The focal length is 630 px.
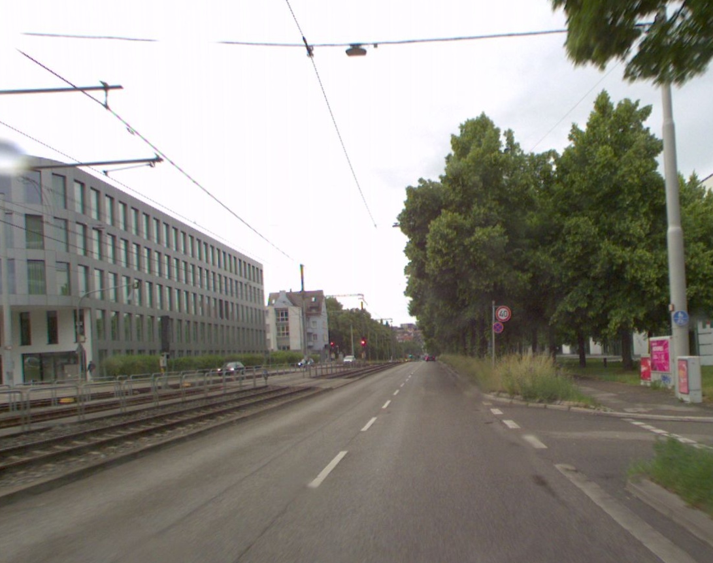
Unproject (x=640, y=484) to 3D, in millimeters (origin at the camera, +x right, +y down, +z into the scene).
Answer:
(3028, 2133, 6282)

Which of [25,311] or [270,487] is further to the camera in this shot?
[25,311]

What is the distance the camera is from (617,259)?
2661 centimetres

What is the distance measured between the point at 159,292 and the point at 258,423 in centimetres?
5940

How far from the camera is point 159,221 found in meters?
72.6

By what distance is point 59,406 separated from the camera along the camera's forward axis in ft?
76.5

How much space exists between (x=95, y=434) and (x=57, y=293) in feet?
139

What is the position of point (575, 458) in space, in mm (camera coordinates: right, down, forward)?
(3194, 2523, 8701)

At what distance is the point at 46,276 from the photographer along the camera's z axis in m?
53.1

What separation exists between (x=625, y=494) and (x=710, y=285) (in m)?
23.9

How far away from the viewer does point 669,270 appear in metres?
26.1

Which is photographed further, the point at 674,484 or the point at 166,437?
the point at 166,437

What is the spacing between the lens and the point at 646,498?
5.88 meters

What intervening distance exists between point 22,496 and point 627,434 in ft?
31.5

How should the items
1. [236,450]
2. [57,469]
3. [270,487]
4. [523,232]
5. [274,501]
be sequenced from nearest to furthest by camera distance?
1. [274,501]
2. [270,487]
3. [57,469]
4. [236,450]
5. [523,232]

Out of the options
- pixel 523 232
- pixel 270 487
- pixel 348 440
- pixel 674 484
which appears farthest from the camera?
pixel 523 232

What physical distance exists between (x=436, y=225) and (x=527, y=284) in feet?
16.5

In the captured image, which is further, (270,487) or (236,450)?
(236,450)

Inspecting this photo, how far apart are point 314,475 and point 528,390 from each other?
1215cm

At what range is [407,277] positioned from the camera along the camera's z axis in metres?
40.5

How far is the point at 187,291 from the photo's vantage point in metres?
79.4

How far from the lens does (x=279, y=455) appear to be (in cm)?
1005

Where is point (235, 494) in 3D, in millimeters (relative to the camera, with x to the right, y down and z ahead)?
(-1348, 2404, 7202)
